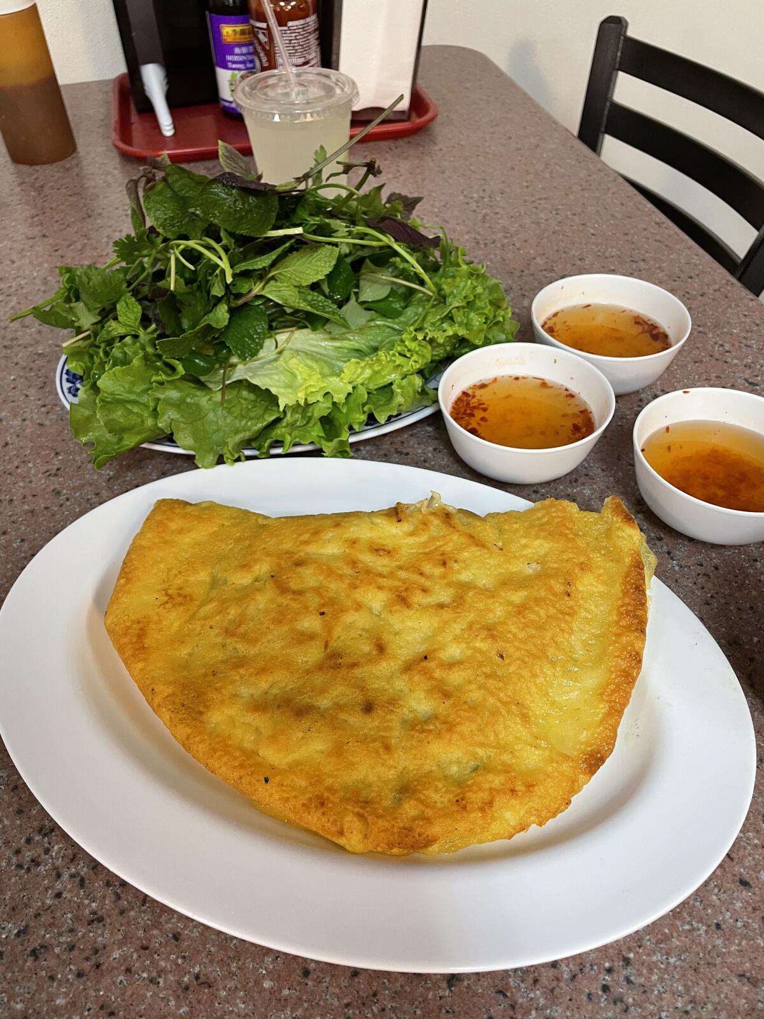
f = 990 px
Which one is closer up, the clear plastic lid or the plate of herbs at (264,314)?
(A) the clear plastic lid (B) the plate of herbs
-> (B)
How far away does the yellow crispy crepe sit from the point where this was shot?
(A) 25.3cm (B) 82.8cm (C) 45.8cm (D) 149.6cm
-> (C)
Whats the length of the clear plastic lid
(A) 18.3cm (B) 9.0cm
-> (B)
